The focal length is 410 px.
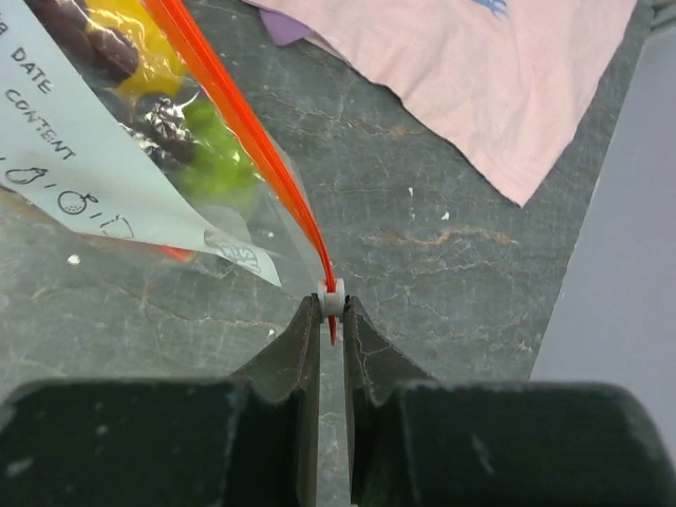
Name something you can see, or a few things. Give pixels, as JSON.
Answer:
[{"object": "zipper", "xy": [238, 120]}, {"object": "fruits", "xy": [212, 170]}]

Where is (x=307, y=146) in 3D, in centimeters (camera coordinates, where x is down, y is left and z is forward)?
(-9.4, 2.6, 35.7)

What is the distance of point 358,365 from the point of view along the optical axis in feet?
0.283

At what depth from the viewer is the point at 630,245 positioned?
461 millimetres

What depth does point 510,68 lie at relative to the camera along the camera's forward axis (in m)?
0.418

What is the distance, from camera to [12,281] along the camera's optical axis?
0.280 m

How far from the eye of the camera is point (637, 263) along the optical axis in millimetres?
447

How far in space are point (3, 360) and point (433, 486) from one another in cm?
34.6

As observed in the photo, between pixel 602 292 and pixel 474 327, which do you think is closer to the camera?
pixel 474 327

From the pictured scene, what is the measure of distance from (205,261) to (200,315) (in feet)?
0.141

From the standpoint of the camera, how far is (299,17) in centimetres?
33.3

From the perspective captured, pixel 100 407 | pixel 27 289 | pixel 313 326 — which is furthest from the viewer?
pixel 27 289

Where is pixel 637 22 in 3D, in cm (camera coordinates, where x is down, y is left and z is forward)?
(-29.4, -37.9, 51.8)

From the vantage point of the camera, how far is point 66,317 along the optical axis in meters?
0.293

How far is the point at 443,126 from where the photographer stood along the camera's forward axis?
400 mm

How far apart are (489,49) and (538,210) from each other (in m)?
0.181

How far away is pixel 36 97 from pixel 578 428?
0.506 ft

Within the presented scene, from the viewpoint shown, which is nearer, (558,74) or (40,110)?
(40,110)
